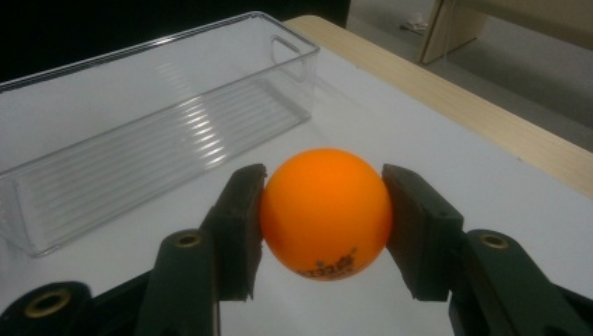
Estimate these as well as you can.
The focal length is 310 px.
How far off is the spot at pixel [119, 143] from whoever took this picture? 7.7 in
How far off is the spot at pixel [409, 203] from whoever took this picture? 3.0 in
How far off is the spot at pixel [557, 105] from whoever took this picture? 57.0 in
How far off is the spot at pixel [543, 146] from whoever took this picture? 12.4 in
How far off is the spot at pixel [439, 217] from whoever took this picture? 2.7 in
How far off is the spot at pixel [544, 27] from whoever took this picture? 48.6 in
